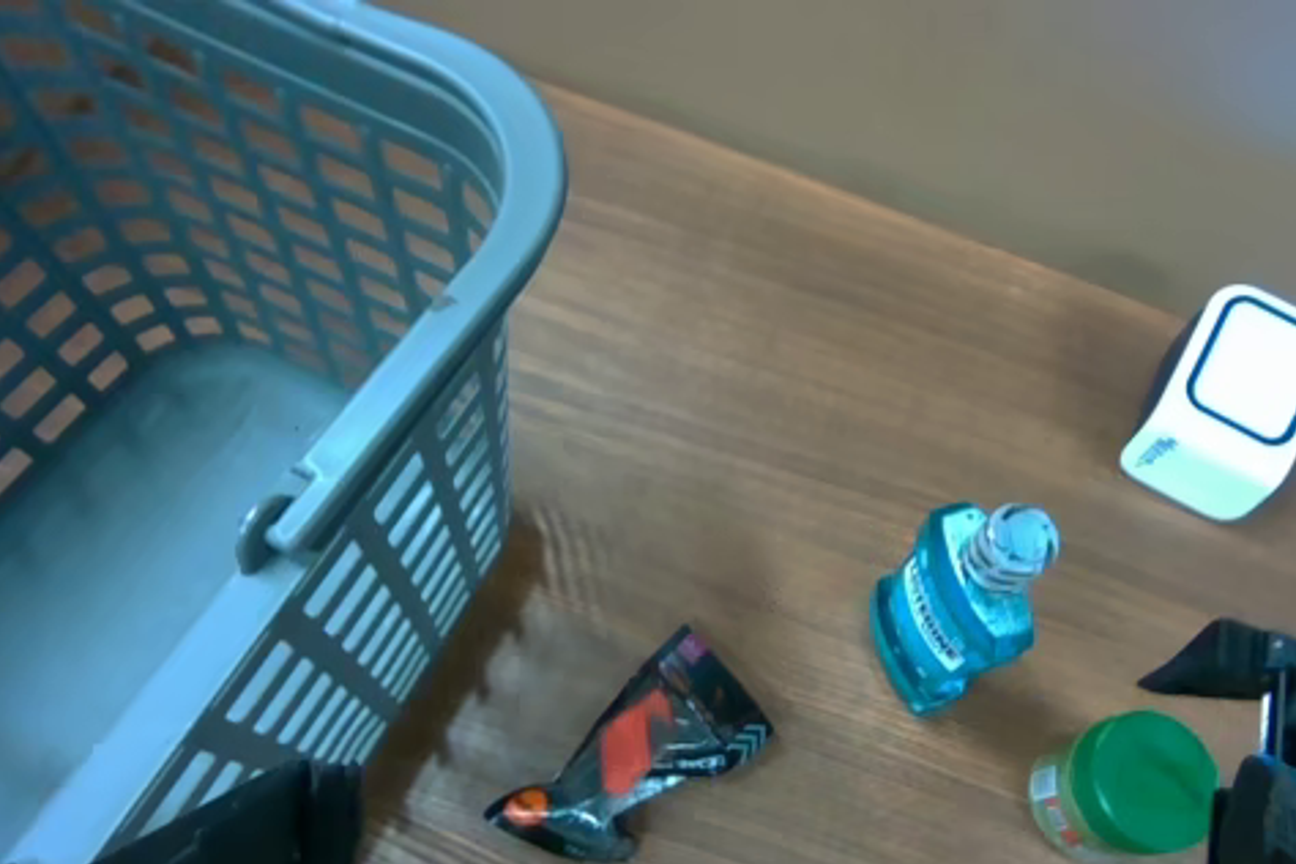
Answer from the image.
Q: If the image were flipped horizontally, which would be further left, the blue bottle at x=955, y=630 or the black-red packet at x=682, y=728?
A: the blue bottle
Q: Sweeping the black-red packet at x=682, y=728 farther from the green-lidded jar: fingers go on which side of the black-red packet at x=682, y=728, left or right, in the camera view?
A: right
Q: For someone facing the lens head-on, which arm, right or left, could reach the blue bottle at x=955, y=630 without crossing their body?
A: left
Q: Does a band rising from the image's bottom edge touch the blue bottle at x=955, y=630 before it touches the green-lidded jar?
A: no
Q: Would turning the camera left reduce the error in centring the green-lidded jar?
A: no
